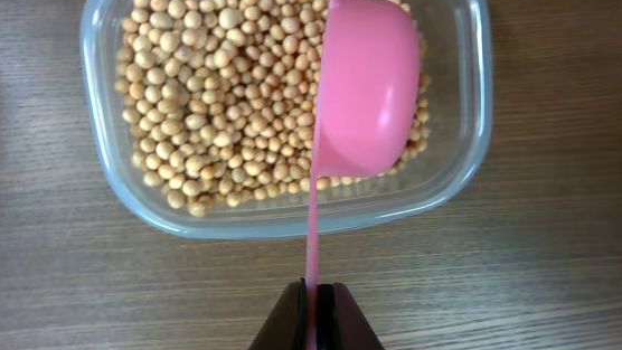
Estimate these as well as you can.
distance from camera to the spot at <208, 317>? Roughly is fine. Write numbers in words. twenty-three centimetres
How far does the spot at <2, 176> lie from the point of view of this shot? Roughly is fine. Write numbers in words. twenty-one centimetres
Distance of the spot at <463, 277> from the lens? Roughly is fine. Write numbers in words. twenty-four centimetres
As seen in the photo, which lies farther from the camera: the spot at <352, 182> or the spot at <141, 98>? the spot at <352, 182>
